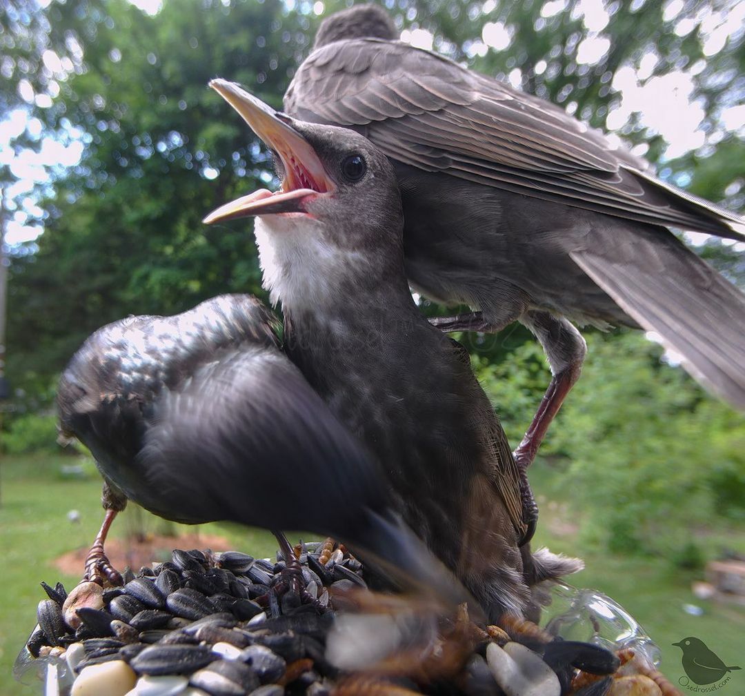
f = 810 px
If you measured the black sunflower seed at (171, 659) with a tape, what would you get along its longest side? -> 0.5 inches
